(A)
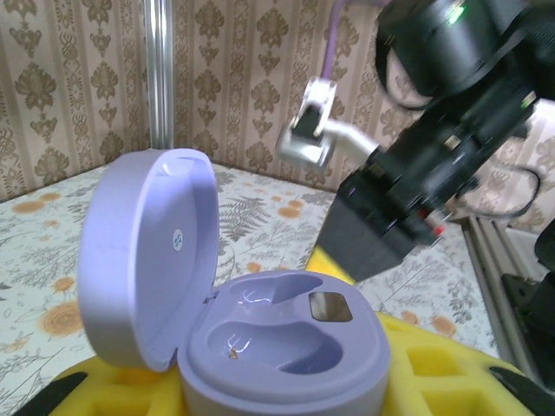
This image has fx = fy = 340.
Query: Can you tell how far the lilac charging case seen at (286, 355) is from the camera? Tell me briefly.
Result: I'd estimate 65 mm.
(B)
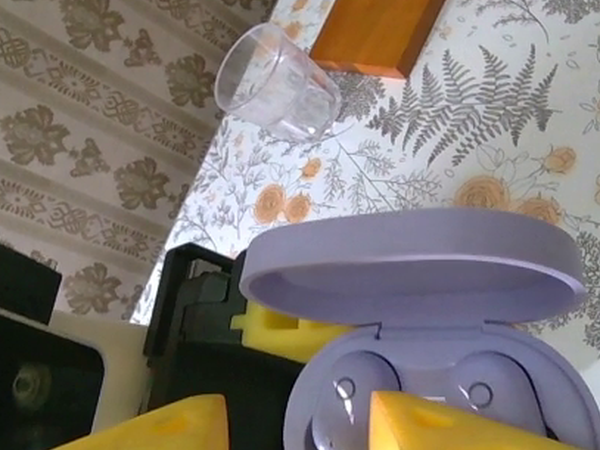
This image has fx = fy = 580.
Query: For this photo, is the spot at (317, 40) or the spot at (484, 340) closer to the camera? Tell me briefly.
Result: The spot at (484, 340), by the look of it.
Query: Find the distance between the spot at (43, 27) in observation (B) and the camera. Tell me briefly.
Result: Depth: 593 mm.
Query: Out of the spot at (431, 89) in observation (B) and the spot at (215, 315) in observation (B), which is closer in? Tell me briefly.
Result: That's the spot at (215, 315) in observation (B).
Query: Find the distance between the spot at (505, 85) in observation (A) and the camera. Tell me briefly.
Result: Approximately 220 mm.
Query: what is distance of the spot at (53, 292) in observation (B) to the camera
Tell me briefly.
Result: 134 mm or so.
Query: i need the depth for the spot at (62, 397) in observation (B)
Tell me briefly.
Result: 120 mm, roughly.
